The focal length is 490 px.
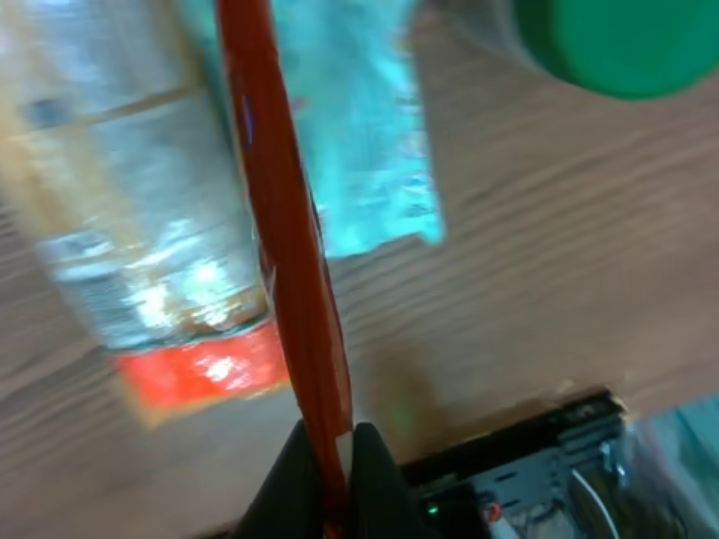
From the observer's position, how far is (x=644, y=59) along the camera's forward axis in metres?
0.126

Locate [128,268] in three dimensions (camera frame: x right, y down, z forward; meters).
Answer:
(-0.088, 0.000, 0.182)

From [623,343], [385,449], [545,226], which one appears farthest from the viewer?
[623,343]

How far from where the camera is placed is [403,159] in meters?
0.186

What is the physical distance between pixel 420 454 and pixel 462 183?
0.210 m

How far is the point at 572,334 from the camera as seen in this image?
1.028 feet

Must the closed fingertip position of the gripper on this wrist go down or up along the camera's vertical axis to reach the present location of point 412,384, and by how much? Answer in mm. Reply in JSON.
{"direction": "down", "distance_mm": 37}

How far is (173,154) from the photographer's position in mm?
162

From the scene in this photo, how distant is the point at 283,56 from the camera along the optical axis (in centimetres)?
15.6

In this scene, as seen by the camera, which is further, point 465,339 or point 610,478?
point 610,478

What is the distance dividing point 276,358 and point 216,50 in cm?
13.4

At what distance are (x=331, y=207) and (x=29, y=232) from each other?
12.9cm

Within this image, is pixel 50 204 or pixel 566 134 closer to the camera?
pixel 50 204

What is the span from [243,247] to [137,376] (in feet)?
0.277

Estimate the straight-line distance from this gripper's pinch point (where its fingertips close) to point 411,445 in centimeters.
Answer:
26.7

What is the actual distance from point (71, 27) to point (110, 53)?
0.011 m

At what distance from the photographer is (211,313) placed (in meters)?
0.202

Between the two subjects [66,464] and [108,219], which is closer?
[108,219]

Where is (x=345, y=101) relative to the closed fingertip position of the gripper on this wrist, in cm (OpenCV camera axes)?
(-0.2, -9.2, 7.2)

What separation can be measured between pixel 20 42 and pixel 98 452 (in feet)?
0.773

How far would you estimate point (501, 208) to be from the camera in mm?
247

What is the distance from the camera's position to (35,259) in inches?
8.12

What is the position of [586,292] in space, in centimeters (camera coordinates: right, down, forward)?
(13.6, 1.4, 29.5)

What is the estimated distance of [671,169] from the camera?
257 millimetres

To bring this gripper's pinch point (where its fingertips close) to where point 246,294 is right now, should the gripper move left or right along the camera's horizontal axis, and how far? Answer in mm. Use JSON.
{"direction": "left", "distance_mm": 44}

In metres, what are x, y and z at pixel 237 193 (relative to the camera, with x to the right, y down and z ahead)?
(-0.047, -0.029, 0.185)

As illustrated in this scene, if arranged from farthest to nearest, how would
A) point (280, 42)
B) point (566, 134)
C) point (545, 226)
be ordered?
point (545, 226) → point (566, 134) → point (280, 42)
